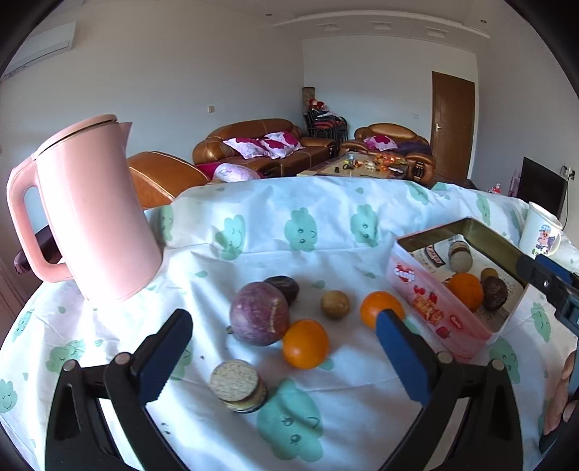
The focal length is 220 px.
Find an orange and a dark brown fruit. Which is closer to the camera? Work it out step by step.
Orange: pixel (306, 344), depth ≈ 14.6 cm
Dark brown fruit: pixel (286, 285), depth ≈ 20.5 cm
Comparison: 14.6 < 20.5
Closer to the camera: orange
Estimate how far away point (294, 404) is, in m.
0.13
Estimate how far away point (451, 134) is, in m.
2.86
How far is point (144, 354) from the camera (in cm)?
6.4
